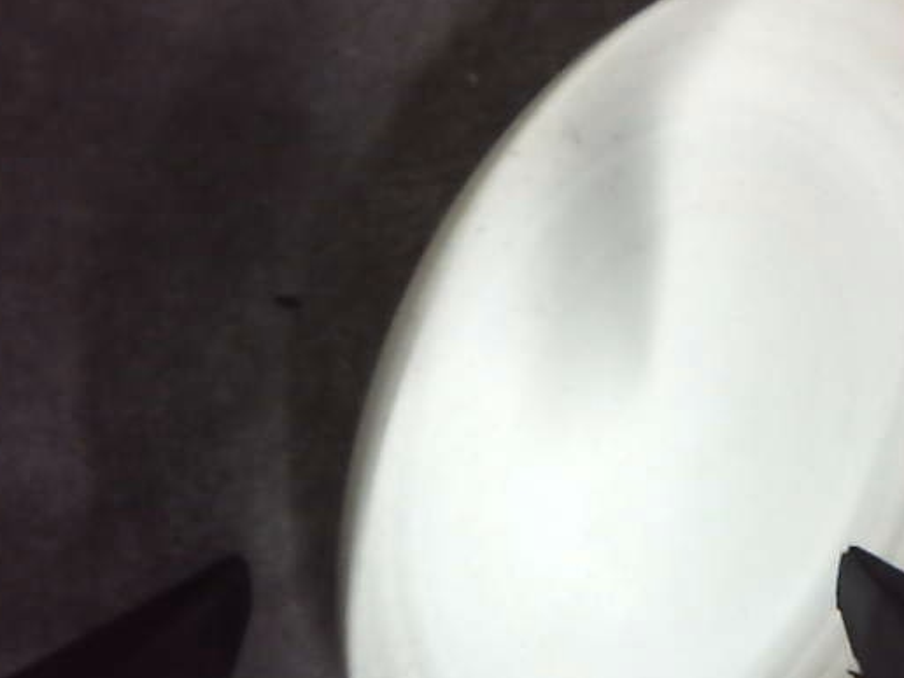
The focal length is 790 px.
[request] Quick sanity check: is the white plate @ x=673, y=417 closer than 20 cm to the end effector tips?
[reply] Yep.
